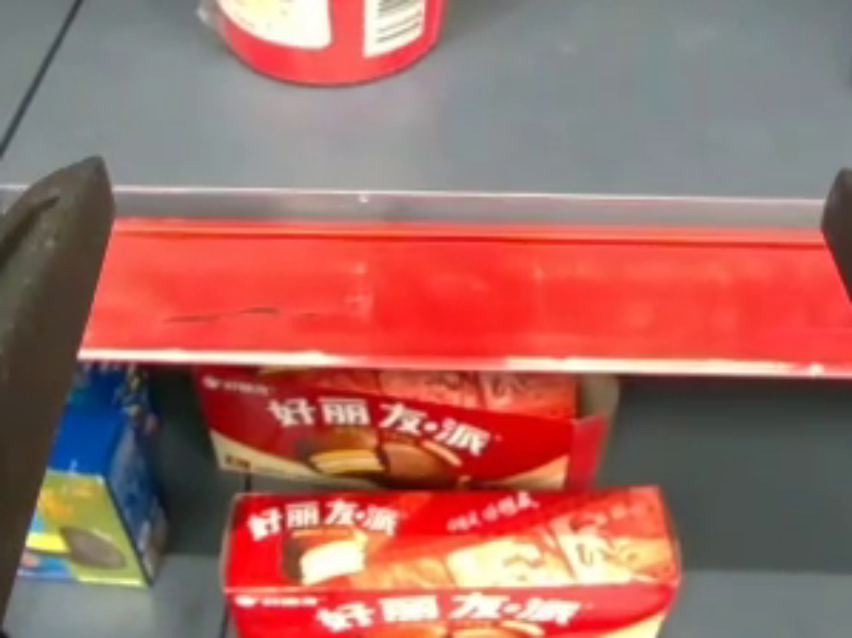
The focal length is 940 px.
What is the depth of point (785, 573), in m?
0.57
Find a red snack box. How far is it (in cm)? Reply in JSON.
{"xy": [386, 582], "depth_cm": 46.0}
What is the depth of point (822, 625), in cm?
55.5
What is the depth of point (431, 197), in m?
0.25
